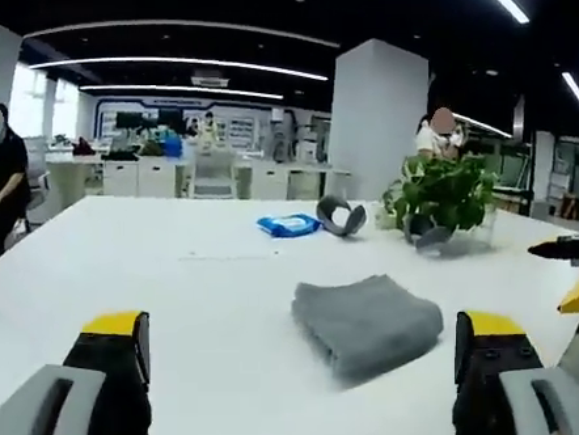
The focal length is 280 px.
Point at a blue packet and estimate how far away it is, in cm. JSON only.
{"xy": [299, 224], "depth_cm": 83.9}
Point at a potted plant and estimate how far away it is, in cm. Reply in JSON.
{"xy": [438, 191], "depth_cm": 78.1}
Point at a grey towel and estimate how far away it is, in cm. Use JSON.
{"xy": [368, 325], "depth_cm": 33.2}
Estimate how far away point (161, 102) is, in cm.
527.7
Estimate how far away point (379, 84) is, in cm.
350.2
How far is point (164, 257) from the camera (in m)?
0.53
